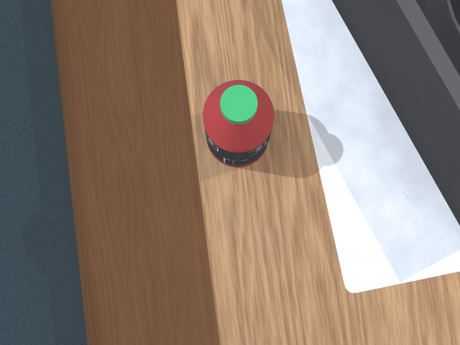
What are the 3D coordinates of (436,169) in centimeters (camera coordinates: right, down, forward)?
(19.2, -0.3, 81.8)

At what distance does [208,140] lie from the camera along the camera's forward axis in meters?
0.79

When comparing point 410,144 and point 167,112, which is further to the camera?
point 167,112

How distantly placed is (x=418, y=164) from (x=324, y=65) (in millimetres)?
133

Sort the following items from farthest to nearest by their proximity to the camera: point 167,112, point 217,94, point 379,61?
point 167,112
point 379,61
point 217,94

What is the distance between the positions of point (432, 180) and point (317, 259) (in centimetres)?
13.5

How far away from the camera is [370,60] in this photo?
846 mm

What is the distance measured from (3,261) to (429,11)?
566mm

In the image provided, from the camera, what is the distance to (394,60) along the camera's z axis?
0.77 meters

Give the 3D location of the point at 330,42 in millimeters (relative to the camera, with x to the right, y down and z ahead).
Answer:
(99, -128, 863)

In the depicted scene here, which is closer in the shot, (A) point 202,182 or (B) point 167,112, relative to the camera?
(A) point 202,182

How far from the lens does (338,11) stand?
0.87 m

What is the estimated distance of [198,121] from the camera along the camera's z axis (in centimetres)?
85.3

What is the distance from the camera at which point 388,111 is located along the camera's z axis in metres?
0.85

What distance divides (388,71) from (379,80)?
1.76 inches

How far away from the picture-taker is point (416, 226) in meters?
0.84

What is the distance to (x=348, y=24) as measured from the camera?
33.74 inches

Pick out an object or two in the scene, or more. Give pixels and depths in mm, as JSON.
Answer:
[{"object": "bottle", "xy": [238, 122], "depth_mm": 704}]
